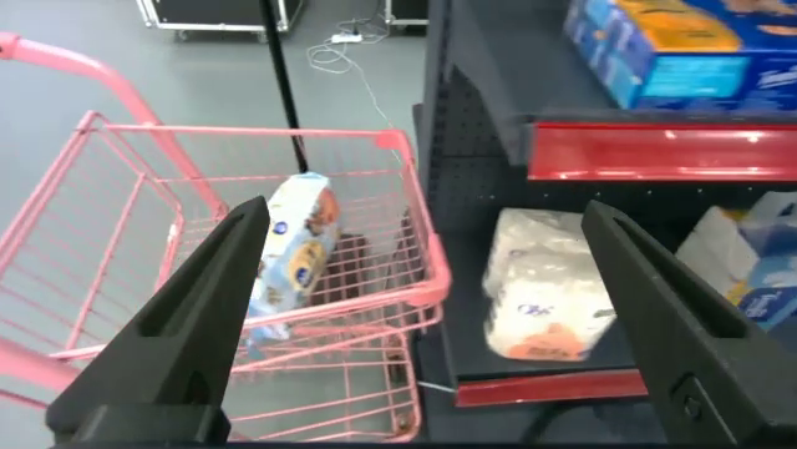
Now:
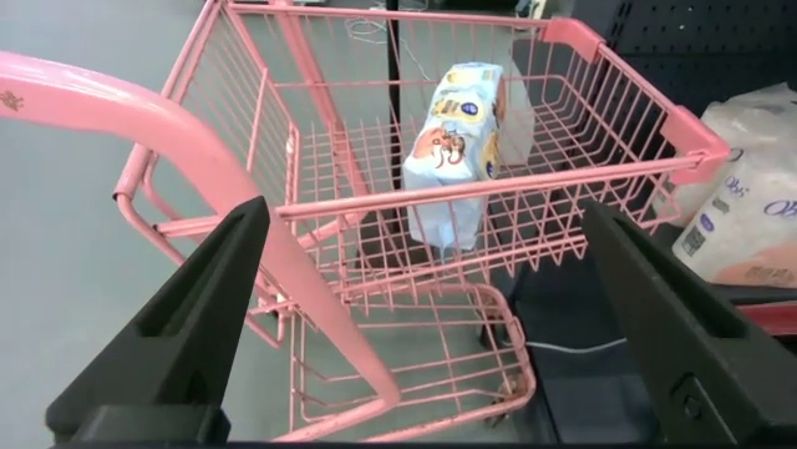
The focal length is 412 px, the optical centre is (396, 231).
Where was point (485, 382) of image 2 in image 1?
[381, 417]
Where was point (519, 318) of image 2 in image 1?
[416, 361]
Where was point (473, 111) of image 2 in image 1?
[282, 231]
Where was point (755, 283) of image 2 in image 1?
[540, 359]
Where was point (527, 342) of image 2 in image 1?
[419, 382]
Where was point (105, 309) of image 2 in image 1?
[57, 347]
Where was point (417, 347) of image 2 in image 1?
[328, 383]
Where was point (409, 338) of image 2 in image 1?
[321, 375]
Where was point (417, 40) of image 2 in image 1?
[375, 69]
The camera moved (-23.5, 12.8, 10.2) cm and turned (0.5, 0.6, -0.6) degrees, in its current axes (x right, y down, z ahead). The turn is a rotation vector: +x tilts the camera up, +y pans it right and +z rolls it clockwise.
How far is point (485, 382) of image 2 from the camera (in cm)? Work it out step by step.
Match in image 1: (381, 417)
Lens distortion: small
Without the rotation = (381, 417) rotated by (-0.5, -0.6, 0.6) degrees = (375, 421)
Parallax in x = 375 - 485 = -110 px
Pixels from centre = 375 - 396 = -21 px
Depth = (focal length * move right - pixels from centre * move ahead) / parallax = (412 * (-23.5) - (-21) * 10.2) / (-110) = (-9682 - (-214.2)) / (-110) = -9467.8 / (-110) = 86.1 cm
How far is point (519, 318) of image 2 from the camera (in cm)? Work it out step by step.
Match in image 1: (416, 361)
Lens distortion: small
Without the rotation = (416, 361) rotated by (-0.5, -0.6, 0.6) degrees = (410, 365)
Parallax in x = 410 - 519 = -109 px
Pixels from centre = 410 - 396 = 14 px
Depth = (focal length * move right - pixels from centre * move ahead) / parallax = (412 * (-23.5) - 14 * 10.2) / (-109) = (-9682 - 142.8) / (-109) = -9824.8 / (-109) = 90.1 cm
